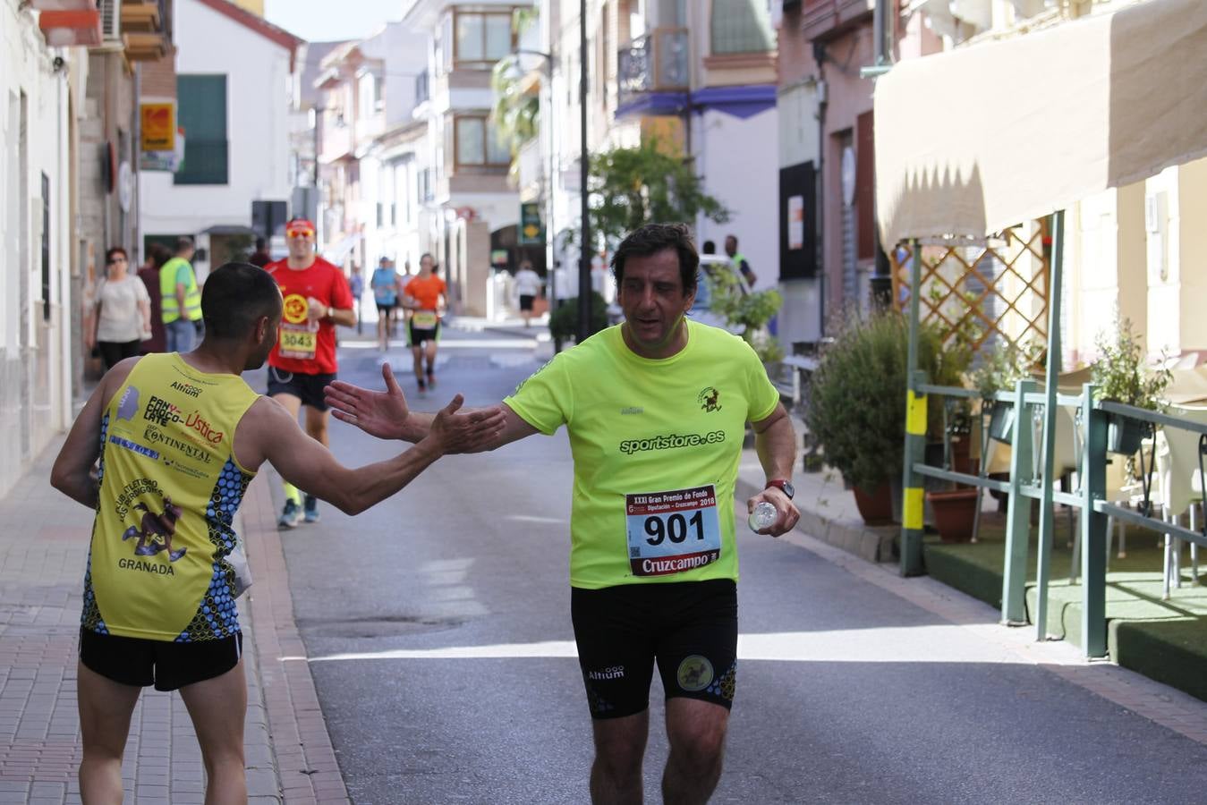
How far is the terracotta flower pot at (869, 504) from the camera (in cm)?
1254.7
